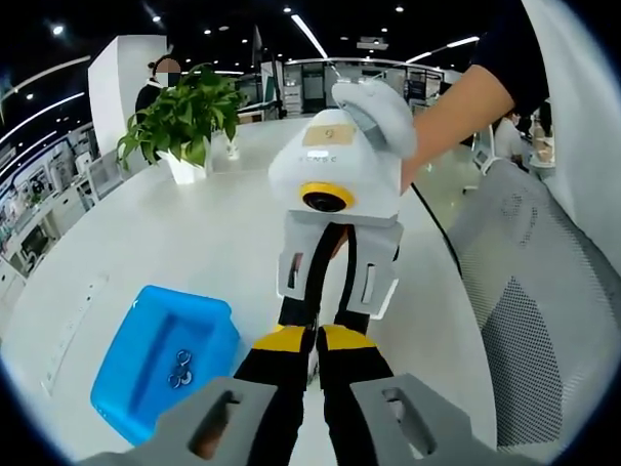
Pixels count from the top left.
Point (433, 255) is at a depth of 0.277m.
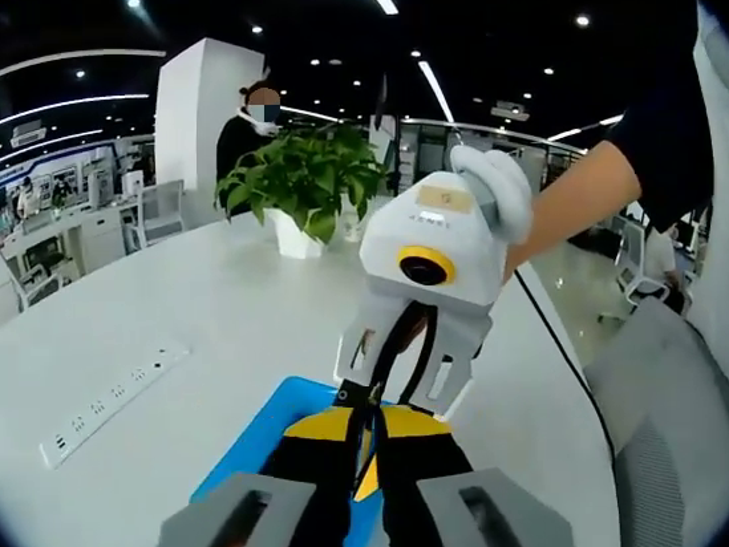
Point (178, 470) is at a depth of 0.172m.
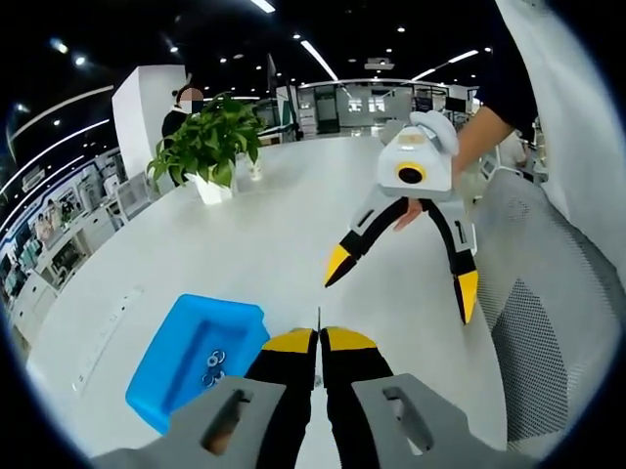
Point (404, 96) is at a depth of 4.540m.
